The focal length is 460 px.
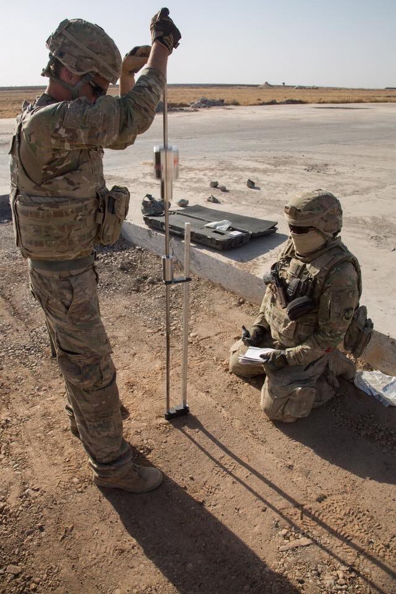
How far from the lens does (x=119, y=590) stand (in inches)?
85.0

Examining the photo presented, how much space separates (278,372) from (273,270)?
0.71 metres

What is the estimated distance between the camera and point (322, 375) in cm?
331

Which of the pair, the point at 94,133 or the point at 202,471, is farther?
the point at 202,471

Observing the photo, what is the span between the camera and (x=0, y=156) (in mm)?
10672

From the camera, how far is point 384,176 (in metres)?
8.55

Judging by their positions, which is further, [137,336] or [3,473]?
[137,336]

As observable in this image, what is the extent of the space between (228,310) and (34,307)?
196cm

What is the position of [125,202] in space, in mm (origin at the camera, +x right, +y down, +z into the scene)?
(-370, -484, 2385)

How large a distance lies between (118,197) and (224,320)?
2294 mm

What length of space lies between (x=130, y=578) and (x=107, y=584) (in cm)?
11

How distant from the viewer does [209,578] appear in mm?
2205

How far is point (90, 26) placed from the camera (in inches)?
83.0

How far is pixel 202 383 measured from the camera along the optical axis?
3553mm

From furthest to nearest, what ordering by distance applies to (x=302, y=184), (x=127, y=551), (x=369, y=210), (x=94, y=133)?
(x=302, y=184)
(x=369, y=210)
(x=127, y=551)
(x=94, y=133)

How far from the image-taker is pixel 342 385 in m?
3.41

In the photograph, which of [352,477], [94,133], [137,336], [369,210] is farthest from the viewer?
[369,210]

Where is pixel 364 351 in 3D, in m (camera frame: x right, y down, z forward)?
(1.33, 0.43, 3.71)

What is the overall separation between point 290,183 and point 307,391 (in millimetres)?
5585

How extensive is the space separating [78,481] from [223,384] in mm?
1283

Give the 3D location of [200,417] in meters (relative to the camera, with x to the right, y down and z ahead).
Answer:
(0.02, 0.83, 3.21)

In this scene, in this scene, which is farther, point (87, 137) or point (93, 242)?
point (93, 242)

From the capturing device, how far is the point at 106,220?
2361 millimetres
